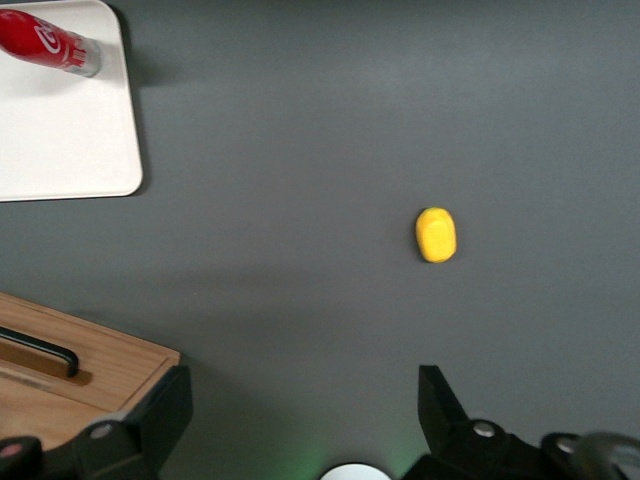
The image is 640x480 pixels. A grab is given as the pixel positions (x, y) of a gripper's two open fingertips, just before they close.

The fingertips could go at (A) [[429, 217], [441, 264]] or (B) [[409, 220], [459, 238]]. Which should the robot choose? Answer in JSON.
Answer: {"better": "B", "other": "finger_hits_object"}

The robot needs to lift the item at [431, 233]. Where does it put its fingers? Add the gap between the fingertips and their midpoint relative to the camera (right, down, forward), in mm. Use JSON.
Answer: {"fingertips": [[409, 239], [458, 226]], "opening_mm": 72, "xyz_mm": [161, -11, 567]}

